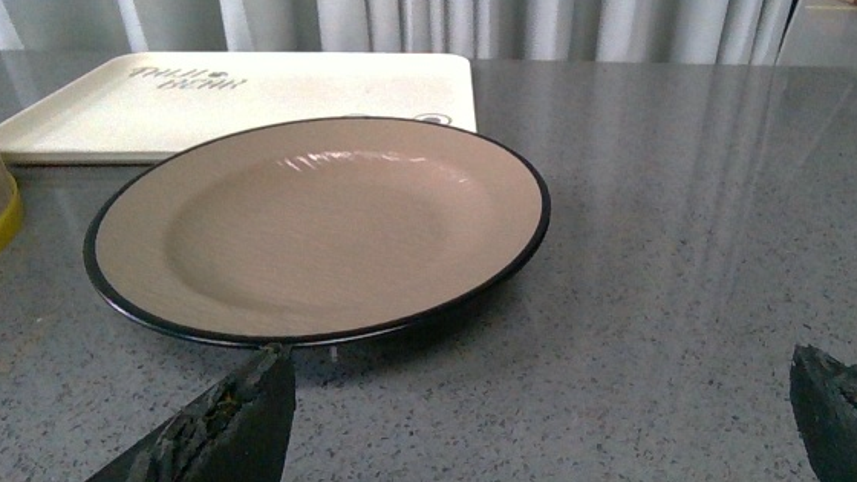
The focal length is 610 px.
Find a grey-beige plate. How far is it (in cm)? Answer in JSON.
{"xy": [314, 227], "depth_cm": 34.4}
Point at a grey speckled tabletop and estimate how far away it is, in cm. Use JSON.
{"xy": [680, 312], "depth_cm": 31.4}
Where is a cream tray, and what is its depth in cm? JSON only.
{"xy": [222, 98], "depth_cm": 58.3}
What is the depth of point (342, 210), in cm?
35.9
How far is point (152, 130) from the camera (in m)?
0.513
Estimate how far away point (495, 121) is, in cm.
55.0
